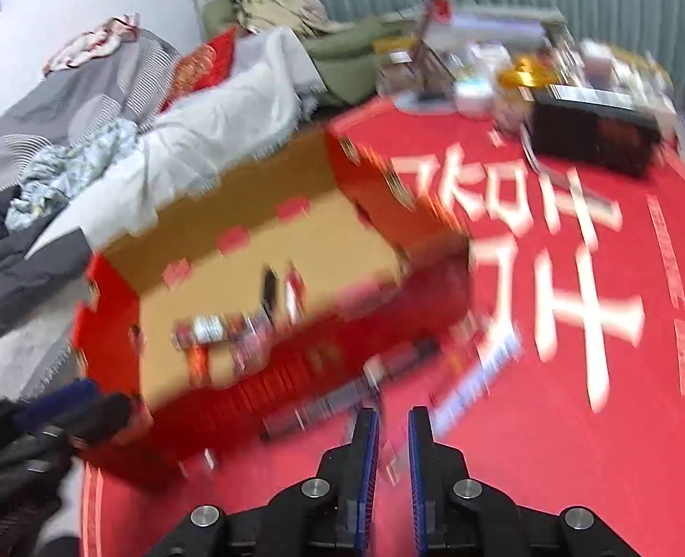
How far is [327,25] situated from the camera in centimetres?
180.9

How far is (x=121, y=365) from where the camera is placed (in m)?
0.281

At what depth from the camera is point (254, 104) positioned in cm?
123.3

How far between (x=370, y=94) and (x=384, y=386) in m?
1.910

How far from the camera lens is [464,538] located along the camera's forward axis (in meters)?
0.058

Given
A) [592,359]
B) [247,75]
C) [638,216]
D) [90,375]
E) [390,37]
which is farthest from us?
[390,37]

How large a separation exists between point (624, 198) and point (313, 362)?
1.209 ft

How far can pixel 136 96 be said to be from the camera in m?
1.292

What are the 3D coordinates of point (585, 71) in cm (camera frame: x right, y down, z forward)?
(27.0, -26.1, 30.3)

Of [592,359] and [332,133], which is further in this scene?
[332,133]

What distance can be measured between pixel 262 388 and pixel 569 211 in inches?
12.73

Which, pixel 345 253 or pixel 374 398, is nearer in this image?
pixel 374 398

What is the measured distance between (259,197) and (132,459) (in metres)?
0.289

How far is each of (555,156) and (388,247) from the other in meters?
0.249

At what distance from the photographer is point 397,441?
0.665ft

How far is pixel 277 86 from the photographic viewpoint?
1308 millimetres

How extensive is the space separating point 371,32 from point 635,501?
2.177 meters

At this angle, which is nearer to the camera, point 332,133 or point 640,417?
point 640,417

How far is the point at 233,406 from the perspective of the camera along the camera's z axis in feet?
0.639

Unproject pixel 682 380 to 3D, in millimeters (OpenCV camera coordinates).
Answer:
(239, 64, 161)

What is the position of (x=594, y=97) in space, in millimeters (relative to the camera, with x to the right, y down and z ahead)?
(278, -226, 305)

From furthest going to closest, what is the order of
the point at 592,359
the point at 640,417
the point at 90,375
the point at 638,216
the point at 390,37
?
1. the point at 390,37
2. the point at 638,216
3. the point at 90,375
4. the point at 592,359
5. the point at 640,417

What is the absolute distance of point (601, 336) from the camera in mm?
209
